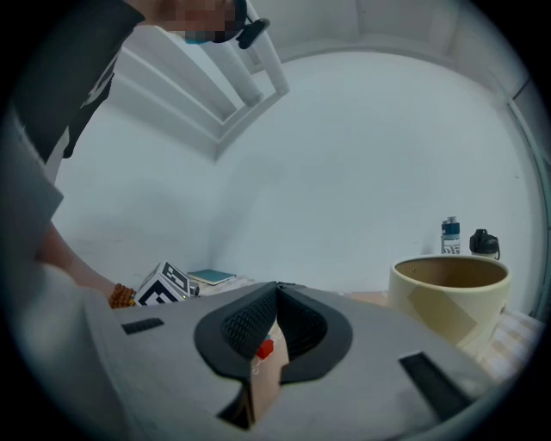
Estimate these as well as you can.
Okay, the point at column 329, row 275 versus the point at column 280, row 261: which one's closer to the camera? The point at column 329, row 275.
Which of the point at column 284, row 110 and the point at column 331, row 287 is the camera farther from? The point at column 284, row 110.
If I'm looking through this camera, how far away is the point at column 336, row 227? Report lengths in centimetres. 47.7 centimetres.
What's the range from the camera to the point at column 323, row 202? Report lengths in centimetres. 50.6 centimetres.
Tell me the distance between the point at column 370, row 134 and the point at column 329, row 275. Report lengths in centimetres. 64.2 centimetres.
